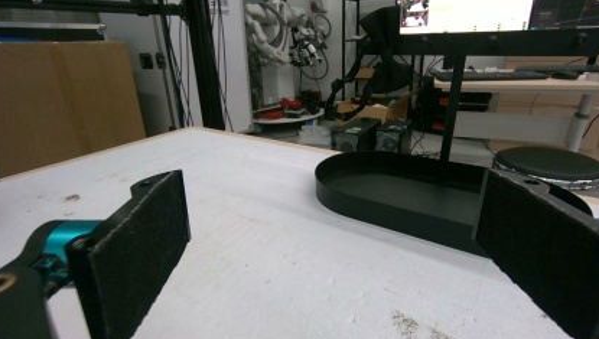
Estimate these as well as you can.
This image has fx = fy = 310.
Which is further into the scene, the tray located at [394, 194] or point [130, 78]?

point [130, 78]

What's the camera depth reading for point [269, 55] (m)? No need to be exact. Digits only.

2.8

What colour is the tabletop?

White

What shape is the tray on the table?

It is a long oval with rounded ends and a low rim.

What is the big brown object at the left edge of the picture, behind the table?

A cardboard box

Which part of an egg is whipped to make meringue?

The egg white

